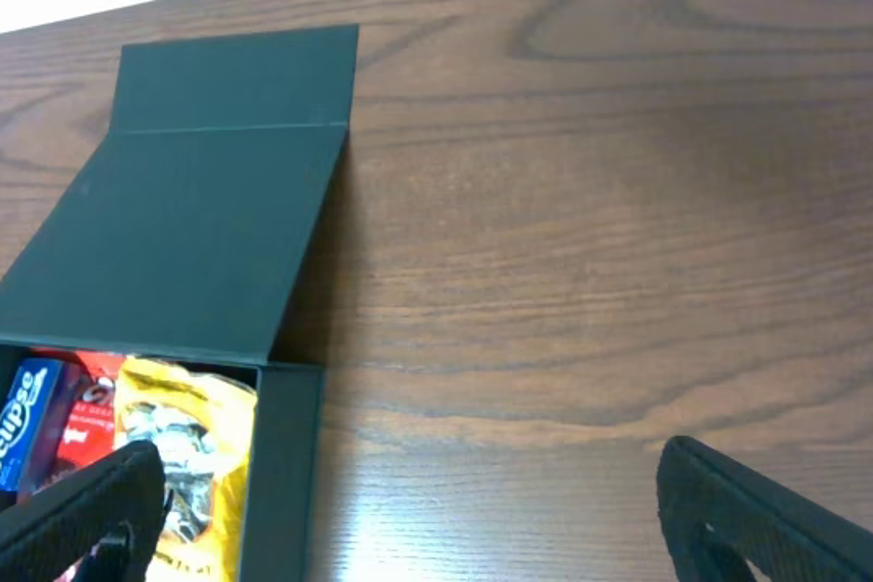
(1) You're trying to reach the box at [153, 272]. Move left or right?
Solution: left
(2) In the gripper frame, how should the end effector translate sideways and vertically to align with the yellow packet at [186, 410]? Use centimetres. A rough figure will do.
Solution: 12 centimetres to the left and 11 centimetres down
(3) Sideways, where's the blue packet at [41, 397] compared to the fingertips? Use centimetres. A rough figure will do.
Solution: 22 centimetres to the left
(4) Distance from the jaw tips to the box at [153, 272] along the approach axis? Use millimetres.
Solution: 216 millimetres
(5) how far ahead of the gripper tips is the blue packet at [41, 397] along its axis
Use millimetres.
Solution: 187 millimetres
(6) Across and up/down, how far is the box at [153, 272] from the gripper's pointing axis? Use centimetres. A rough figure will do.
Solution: 15 centimetres to the left and 5 centimetres down
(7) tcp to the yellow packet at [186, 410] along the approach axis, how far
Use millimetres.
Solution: 160 millimetres
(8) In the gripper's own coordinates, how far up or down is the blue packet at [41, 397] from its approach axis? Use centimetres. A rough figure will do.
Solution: 12 centimetres down
